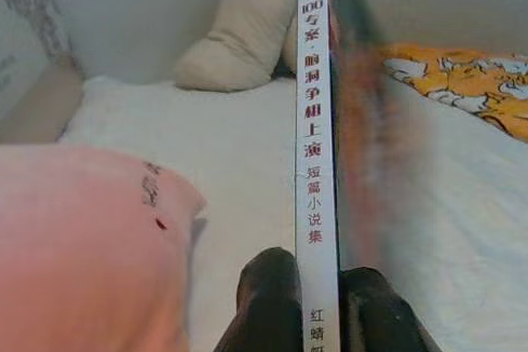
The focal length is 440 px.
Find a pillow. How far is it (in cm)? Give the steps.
Pixel: (234, 59)
Opposite edges: (214, 24), (280, 53)
Size in the image = √((280 − 214)² + (53 − 24)²) = 72 px
Physical size ≈ 16.5 cm
Distance = focal length × physical size ÷ size in the image = 440 × 16.5 ÷ 72 = 100.8 cm
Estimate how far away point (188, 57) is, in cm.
97.5
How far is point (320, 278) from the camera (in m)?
0.088
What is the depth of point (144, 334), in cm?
22.8
